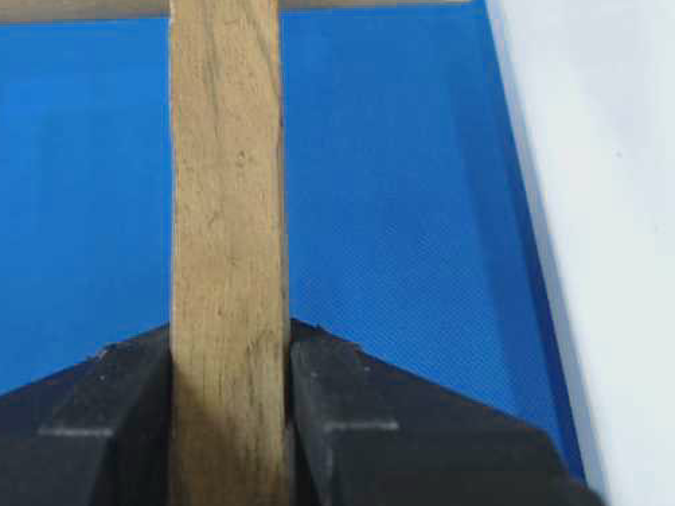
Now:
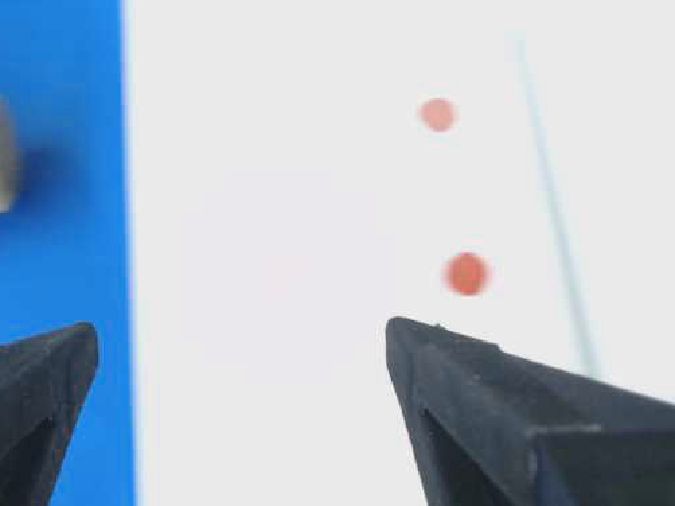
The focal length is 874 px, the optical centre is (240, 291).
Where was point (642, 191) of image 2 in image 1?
out of view
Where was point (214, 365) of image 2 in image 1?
[637, 384]
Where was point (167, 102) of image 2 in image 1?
[536, 96]
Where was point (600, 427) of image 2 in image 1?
on the gripper
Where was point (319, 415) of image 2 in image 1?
out of view
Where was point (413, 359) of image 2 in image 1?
on the gripper
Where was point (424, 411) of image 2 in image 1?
on the gripper
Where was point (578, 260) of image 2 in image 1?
out of view
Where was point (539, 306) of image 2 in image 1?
out of view
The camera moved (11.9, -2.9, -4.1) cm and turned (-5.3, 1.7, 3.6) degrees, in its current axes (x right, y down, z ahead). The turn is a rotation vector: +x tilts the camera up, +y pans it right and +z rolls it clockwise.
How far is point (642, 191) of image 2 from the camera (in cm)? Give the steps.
In image 1: out of view, so can't triangulate
Depth by eye: about 31.5 cm
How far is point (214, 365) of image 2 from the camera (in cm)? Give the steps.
In image 1: (637, 384)
Lens distortion: small
Corrected for the turn = (637, 384) rotated by (5.3, -1.7, -3.6) degrees = (607, 278)
Disparity in x = 607 - 214 = 393 px
Pixels from centre = 607 - 240 = 367 px
Depth = (focal length * move right - pixels from centre * move ahead) / disparity = (874 * 11.9 - 367 * (-4.1)) / 393 = (10400.6 - (-1504.7)) / 393 = 11905.3 / 393 = 30.3 cm
